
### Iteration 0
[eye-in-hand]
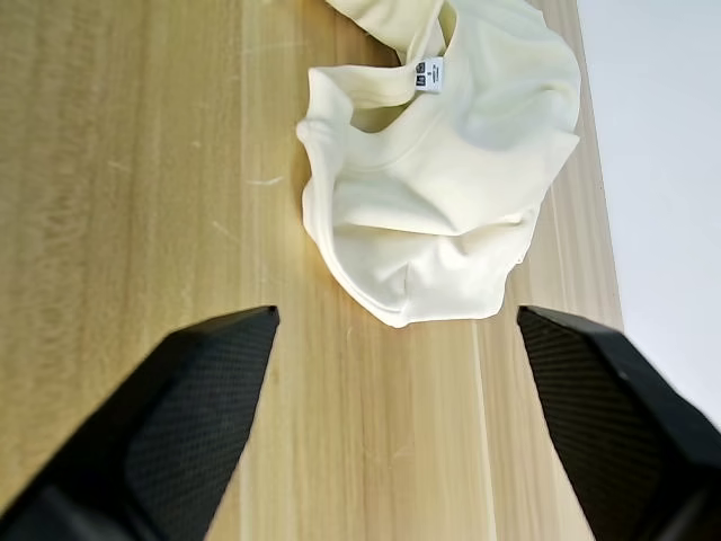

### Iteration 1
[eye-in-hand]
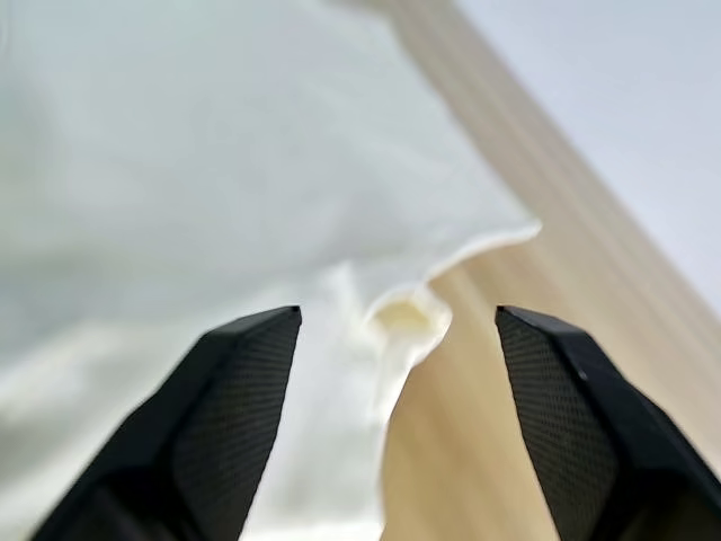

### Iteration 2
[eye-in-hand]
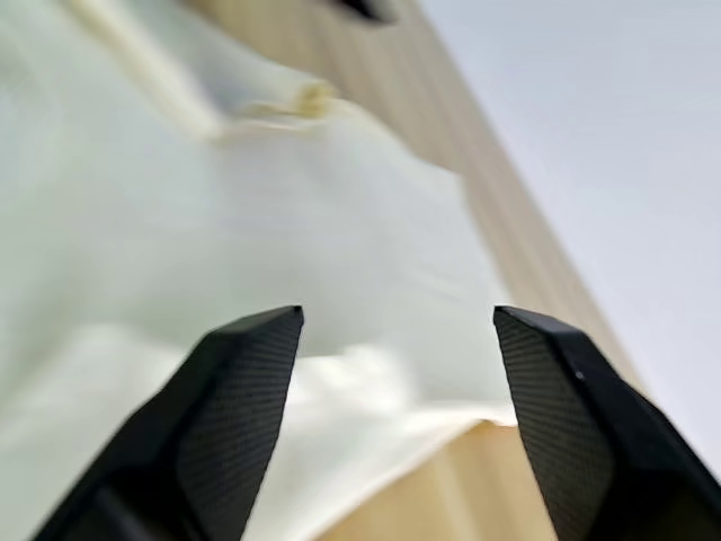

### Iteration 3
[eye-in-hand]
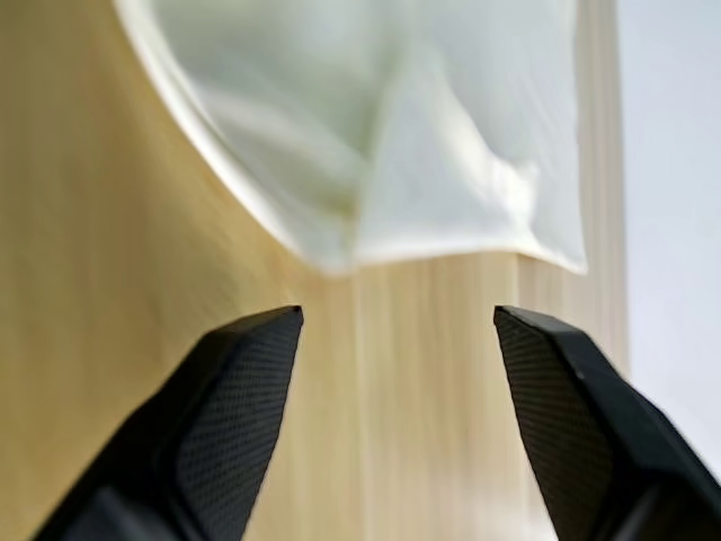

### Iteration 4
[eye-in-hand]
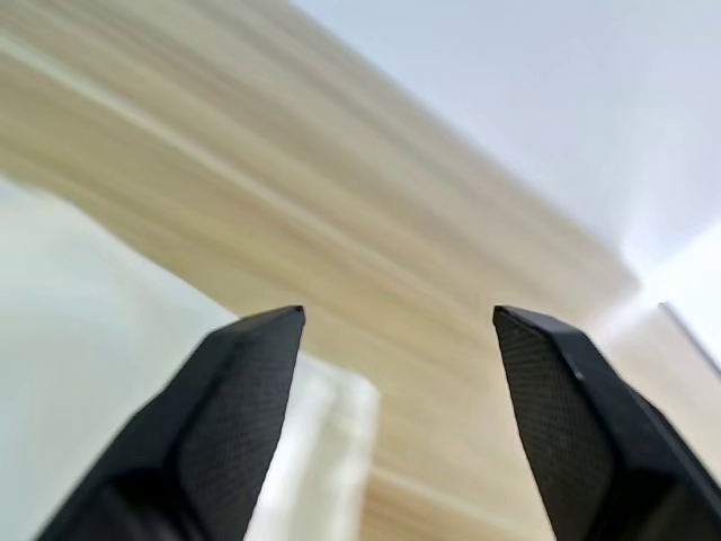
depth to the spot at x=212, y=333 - 7.4 centimetres.
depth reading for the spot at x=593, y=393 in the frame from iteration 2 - 5.9 centimetres.
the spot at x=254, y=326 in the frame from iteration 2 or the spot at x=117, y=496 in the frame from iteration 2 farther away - The spot at x=254, y=326 in the frame from iteration 2.
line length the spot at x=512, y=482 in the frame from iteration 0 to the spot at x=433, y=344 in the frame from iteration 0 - 16.3 centimetres.
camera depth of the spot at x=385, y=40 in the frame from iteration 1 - 39.2 centimetres.
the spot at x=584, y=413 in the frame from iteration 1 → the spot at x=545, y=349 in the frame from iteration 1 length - 1.4 centimetres.
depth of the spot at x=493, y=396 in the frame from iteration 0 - 30.0 centimetres.
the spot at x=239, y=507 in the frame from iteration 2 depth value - 6.8 centimetres.
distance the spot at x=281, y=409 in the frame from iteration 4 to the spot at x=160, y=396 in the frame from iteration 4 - 3.3 centimetres.
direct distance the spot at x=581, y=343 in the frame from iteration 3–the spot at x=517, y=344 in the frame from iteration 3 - 1.7 centimetres.
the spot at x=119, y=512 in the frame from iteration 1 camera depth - 4.8 centimetres.
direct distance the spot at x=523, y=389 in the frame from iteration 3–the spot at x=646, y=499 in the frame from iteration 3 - 3.3 centimetres.
